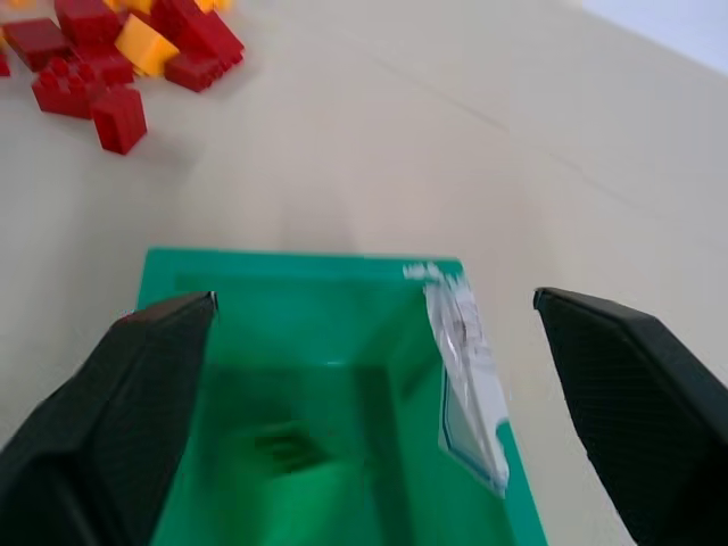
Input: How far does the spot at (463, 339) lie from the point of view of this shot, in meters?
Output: ~0.151 meters
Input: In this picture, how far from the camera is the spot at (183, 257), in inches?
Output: ~6.2 inches
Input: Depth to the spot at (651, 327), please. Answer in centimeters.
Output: ~7.2 centimeters
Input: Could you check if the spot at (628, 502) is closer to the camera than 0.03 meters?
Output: No
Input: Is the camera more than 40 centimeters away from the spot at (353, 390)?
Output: No
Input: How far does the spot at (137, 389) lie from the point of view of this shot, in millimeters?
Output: ~63 millimeters
